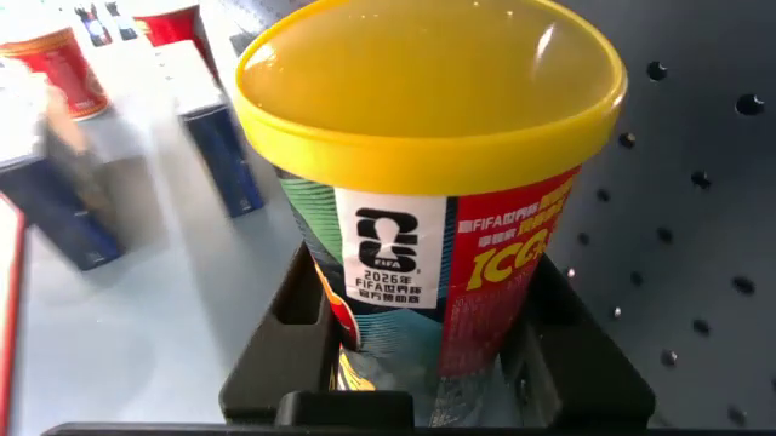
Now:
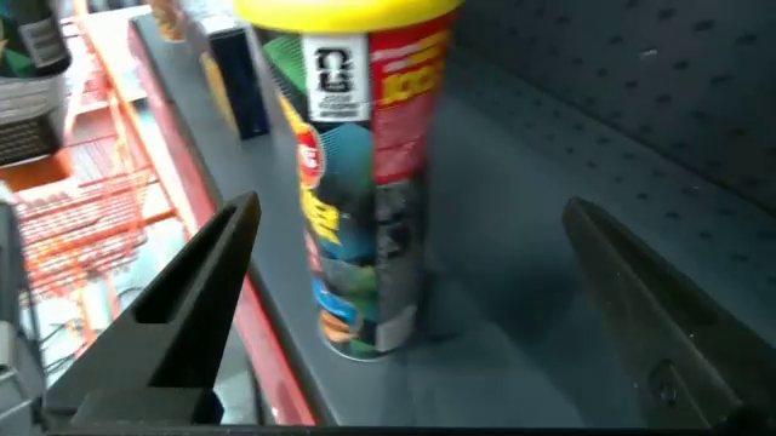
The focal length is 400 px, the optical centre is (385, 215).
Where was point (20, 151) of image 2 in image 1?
out of view
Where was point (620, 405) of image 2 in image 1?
out of view
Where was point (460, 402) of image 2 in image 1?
out of view
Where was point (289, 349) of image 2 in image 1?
out of view
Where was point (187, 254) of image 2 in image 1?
on the gripper
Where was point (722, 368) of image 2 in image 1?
on the gripper
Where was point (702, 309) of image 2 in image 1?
on the gripper
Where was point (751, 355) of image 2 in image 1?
on the gripper
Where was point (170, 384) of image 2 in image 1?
on the gripper
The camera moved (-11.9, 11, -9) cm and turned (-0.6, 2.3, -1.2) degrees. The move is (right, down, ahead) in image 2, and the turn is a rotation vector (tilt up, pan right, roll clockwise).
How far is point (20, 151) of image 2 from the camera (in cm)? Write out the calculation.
Match in image 1: out of view, so can't triangulate
Depth by eye: about 53.7 cm
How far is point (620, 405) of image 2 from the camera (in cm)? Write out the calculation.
Match in image 1: out of view, so can't triangulate
Depth by eye: about 23.3 cm
